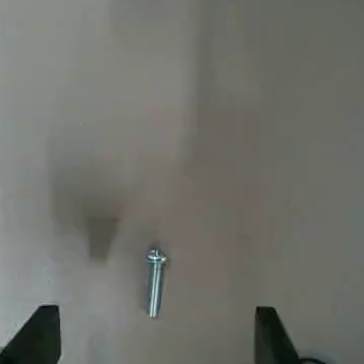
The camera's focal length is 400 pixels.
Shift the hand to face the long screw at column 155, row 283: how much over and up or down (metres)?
0.004 left and 0.003 up

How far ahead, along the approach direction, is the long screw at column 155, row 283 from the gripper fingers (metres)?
0.030

